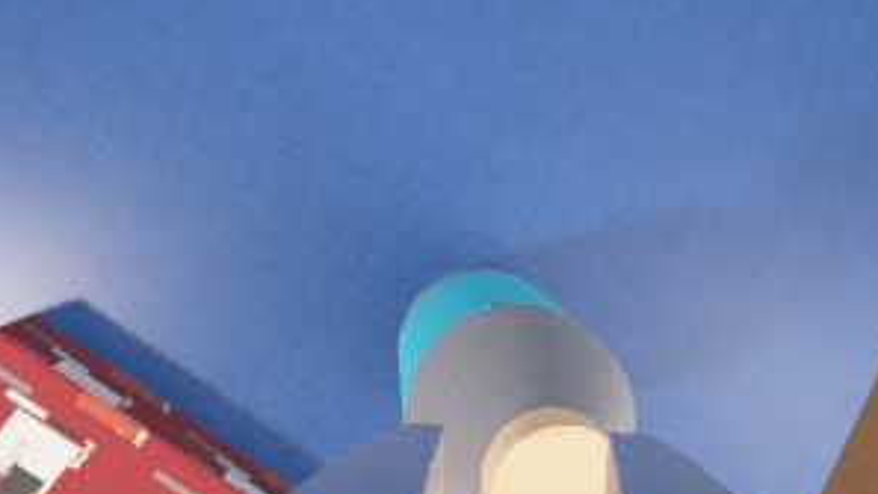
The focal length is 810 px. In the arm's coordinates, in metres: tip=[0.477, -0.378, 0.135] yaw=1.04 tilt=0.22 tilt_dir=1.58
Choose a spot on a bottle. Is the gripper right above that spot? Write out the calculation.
Bottle: at (518, 397)
Spot straight below the gripper: (491, 394)
Error right in the picture ≈ 0.005 m
Error up in the picture ≈ 0.001 m
Picture right, in the arm's axes = (cos(yaw), sin(yaw)) = (cos(1.04), sin(1.04)) = (0.506, 0.862)
Picture up, in the arm's axes = (-sin(yaw), cos(yaw)) = (-0.862, 0.506)
Move = error right · picture right + error up · picture up = 0.005 · (0.506, 0.862) + 0.001 · (-0.862, 0.506) = (0.002, 0.005) m
Goal = tip + move = (0.477, -0.378) + (0.002, 0.005) = (0.479, -0.373) m
Distance to move = √(0.002² + 0.005²) = 0.005 m
Lined up (within 0.02 m)? 0.005 < 0.02, so yes
